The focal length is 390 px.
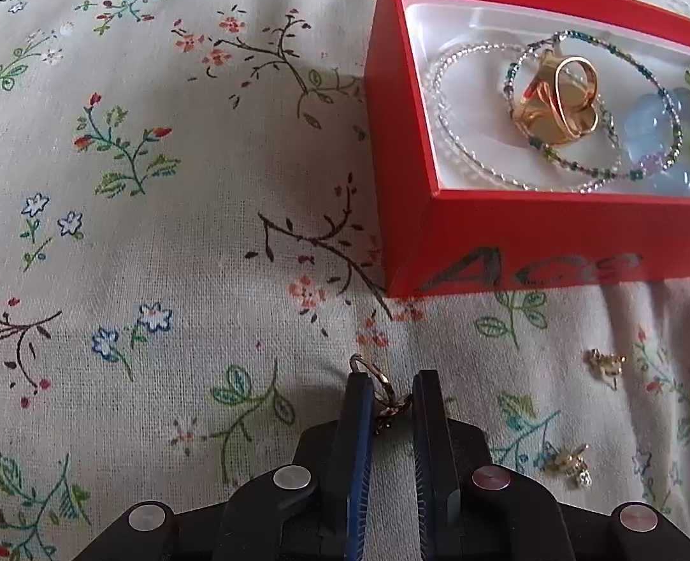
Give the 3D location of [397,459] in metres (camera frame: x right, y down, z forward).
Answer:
(0.013, 0.048, 0.118)

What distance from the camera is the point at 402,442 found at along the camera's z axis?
0.392 feet

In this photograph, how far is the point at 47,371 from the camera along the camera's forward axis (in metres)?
0.108

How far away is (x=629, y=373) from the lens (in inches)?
5.30

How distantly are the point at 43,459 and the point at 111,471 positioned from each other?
0.021 meters

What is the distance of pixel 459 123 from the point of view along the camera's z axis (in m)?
0.123

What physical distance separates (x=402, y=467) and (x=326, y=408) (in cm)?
2.6

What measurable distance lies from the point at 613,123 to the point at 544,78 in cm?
3.0

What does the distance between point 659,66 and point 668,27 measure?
19 mm

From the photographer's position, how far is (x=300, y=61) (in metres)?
0.164

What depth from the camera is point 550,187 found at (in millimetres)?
117

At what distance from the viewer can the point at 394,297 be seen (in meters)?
0.135

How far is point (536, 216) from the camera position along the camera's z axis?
0.314 feet

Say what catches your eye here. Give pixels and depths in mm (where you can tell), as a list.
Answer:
- small gold earring (378,390)
- red box (589,236): 107 mm
- floral bedspread (78,210): 129 mm

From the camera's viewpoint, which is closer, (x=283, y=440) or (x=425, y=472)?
(x=425, y=472)

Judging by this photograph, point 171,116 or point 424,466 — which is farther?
point 171,116

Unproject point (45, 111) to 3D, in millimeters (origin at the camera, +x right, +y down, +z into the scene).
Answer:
(-115, -61, 141)

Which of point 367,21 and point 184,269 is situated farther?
point 367,21
